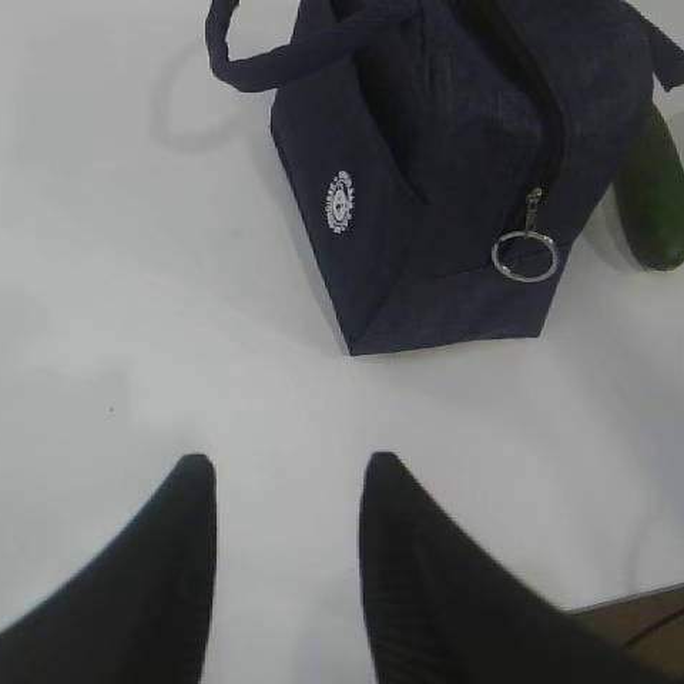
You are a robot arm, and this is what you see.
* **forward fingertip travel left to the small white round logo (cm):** 27.8
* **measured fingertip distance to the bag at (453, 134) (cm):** 20.4
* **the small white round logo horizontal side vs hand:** right
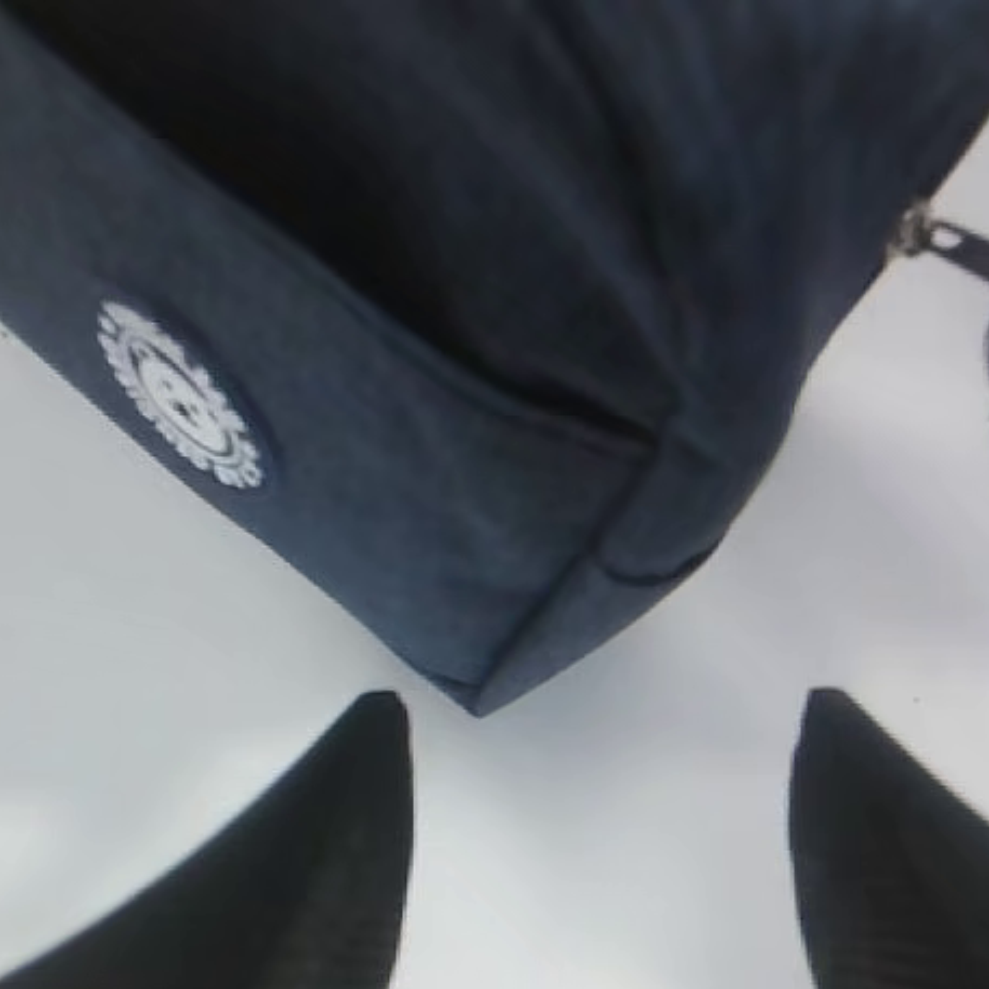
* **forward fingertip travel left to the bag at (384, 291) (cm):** 1.7
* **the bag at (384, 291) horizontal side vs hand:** left
